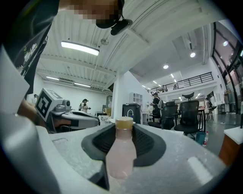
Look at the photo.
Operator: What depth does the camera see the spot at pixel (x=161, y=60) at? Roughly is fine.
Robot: around 4.5 m
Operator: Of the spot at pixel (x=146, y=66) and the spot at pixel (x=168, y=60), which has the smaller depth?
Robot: the spot at pixel (x=168, y=60)
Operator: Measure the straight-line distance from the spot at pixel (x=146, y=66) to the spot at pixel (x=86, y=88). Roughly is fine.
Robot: around 6.5 m
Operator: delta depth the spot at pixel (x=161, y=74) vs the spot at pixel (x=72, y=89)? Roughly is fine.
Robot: around 2.0 m
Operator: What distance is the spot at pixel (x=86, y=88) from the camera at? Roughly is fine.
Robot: around 4.5 m
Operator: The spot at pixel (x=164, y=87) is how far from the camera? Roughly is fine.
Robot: around 5.8 m
